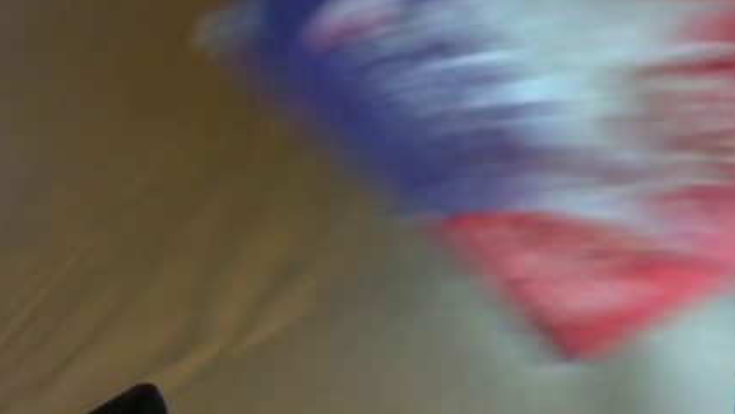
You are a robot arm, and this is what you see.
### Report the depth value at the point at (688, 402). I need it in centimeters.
20.9

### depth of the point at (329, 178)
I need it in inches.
8.5

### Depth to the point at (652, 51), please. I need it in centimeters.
15.7

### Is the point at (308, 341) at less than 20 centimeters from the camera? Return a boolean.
false

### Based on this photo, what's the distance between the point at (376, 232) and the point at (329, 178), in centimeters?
2.8

